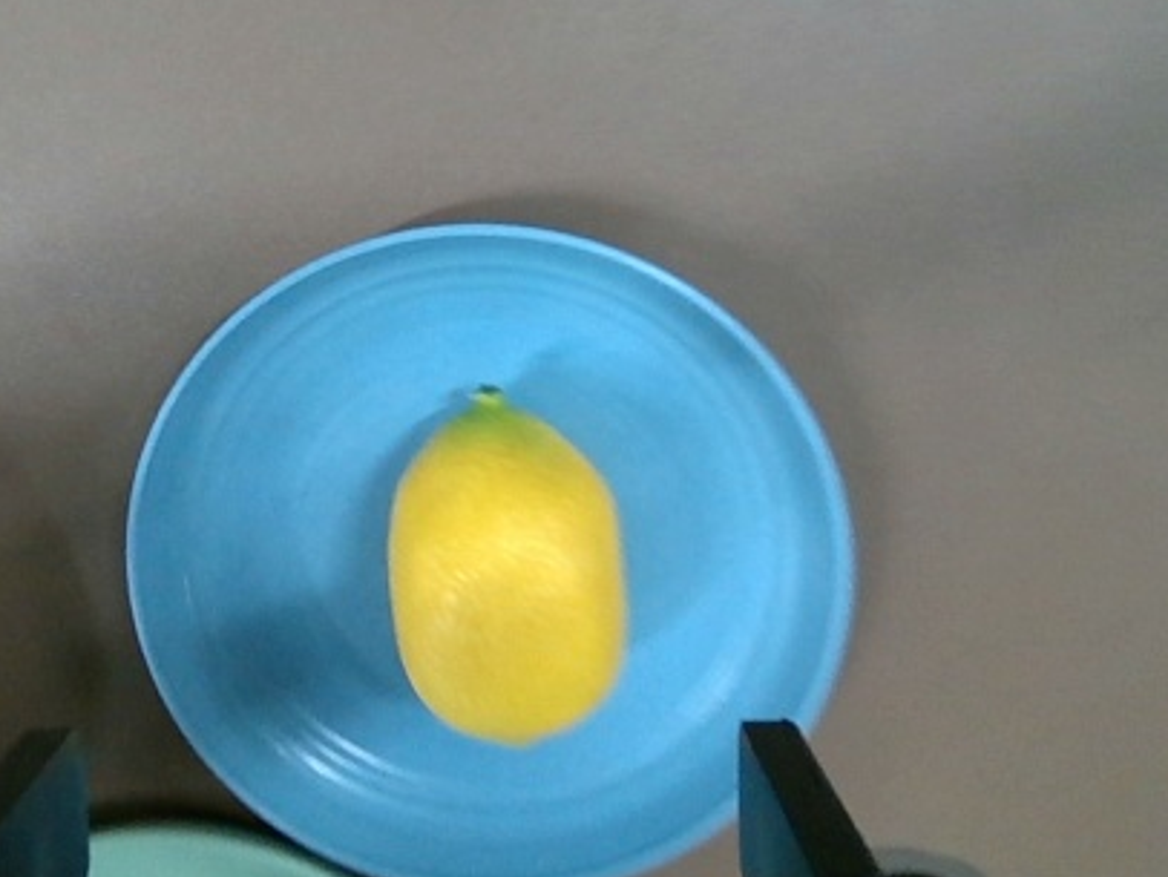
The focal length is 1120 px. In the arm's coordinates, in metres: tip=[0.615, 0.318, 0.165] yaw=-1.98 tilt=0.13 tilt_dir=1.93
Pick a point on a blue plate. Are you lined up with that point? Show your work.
Blue plate: pixel (297, 415)
Spot straight below the gripper: (480, 490)
Error right in the image ≈ -0.055 m
Error up in the image ≈ 0.007 m
Image right, in the arm's axes = (cos(yaw), sin(yaw)) = (cos(-1.98), sin(-1.98)) = (-0.398, -0.917)
Image up, in the arm's axes = (-sin(yaw), cos(yaw)) = (0.917, -0.398)
Move = error right * image right + error up * image up = -0.055 * (-0.398, -0.917) + 0.007 * (0.917, -0.398) = (0.028, 0.048) m
Goal = tip + move = (0.615, 0.318) + (0.028, 0.048) = (0.643, 0.366) m
Length of the move = sqrt(0.028^2 + 0.048^2) = 0.056 m
Lined up (within 0.02 m)? 0.056 >= 0.02, so no
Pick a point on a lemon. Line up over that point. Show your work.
Lemon: pixel (510, 590)
Spot straight below the gripper: (480, 490)
Error right in the image ≈ 0.008 m
Error up in the image ≈ -0.021 m
Image right, in the arm's axes = (cos(yaw), sin(yaw)) = (cos(-1.98), sin(-1.98)) = (-0.398, -0.917)
Image up, in the arm's axes = (-sin(yaw), cos(yaw)) = (0.917, -0.398)
Move = error right * image right + error up * image up = 0.008 * (-0.398, -0.917) + (-0.021) * (0.917, -0.398) = (-0.022, 0.001) m
Goal = tip + move = (0.615, 0.318) + (-0.022, 0.001) = (0.593, 0.319) m
Length of the move = sqrt((-0.022)^2 + 0.001^2) = 0.022 m
Lined up before moving (within 0.02 m)? 0.022 >= 0.02, so no
